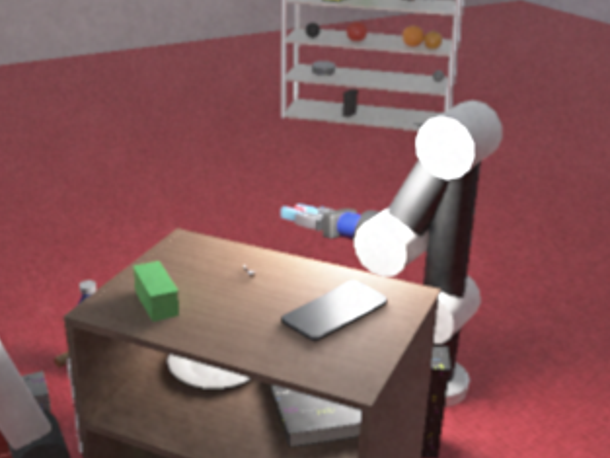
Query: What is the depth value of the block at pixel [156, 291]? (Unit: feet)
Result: Approximately 3.9 feet
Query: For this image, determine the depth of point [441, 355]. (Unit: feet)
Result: Approximately 4.8 feet
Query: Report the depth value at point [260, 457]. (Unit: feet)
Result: Approximately 4.0 feet
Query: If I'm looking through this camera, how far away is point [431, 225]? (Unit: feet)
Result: Approximately 5.0 feet
